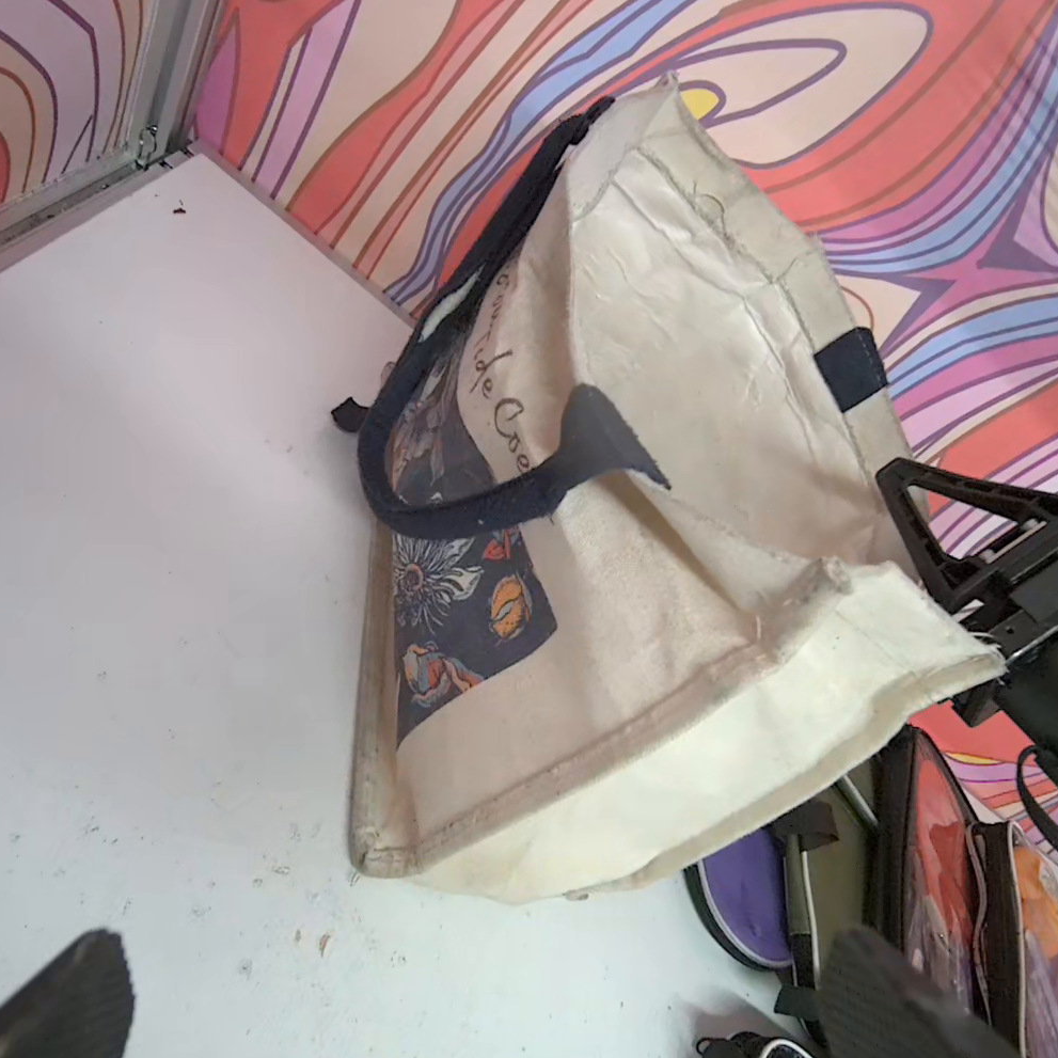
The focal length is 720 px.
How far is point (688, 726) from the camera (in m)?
0.24
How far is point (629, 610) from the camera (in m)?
0.25
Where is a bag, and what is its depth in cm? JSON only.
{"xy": [656, 636], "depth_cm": 24.4}
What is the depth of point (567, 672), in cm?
27.2
